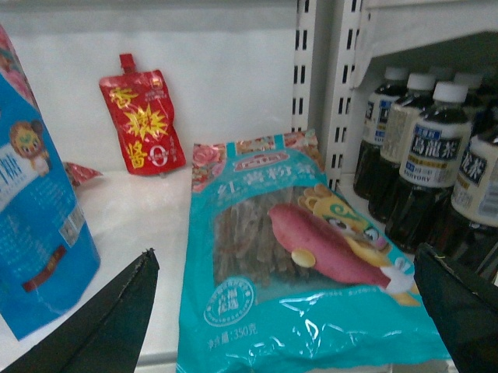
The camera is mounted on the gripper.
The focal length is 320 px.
With 0.076 meters more along my pointing direction, would I still be short of the snack bag seen at (299, 265)?
=> Yes.
In the left-right direction, how far is the snack bag seen at (299, 265) from the fingers?
=> 0.028 meters to the right.
